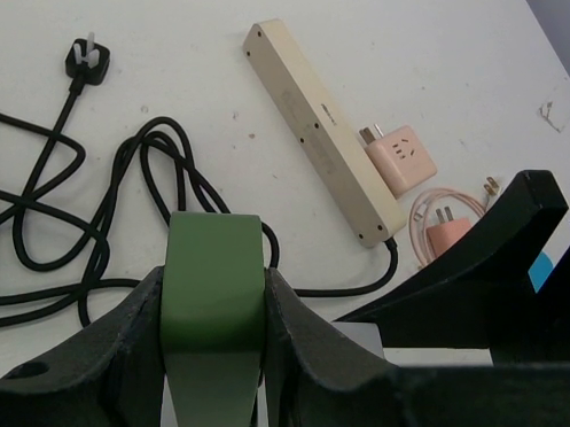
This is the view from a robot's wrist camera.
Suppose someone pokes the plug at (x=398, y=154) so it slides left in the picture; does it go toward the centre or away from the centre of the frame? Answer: toward the centre
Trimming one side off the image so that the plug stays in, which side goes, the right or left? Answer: left
